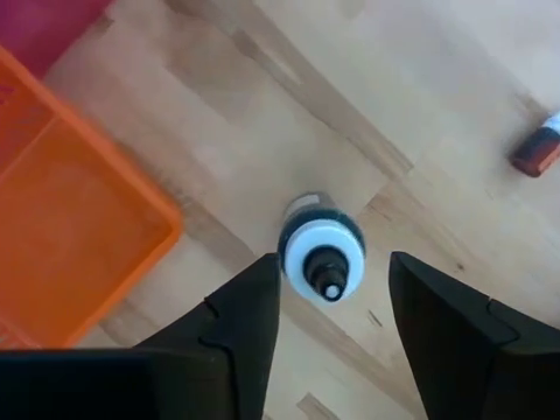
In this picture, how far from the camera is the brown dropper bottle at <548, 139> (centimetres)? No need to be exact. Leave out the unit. 19
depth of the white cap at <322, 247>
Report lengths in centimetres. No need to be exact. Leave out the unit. 12
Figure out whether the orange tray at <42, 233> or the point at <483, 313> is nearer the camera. point at <483, 313>
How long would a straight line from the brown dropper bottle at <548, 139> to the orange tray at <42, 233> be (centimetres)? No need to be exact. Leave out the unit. 29
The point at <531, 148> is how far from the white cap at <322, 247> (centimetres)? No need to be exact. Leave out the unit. 15
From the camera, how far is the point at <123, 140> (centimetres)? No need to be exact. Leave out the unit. 22
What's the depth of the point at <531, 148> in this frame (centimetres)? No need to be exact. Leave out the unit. 20
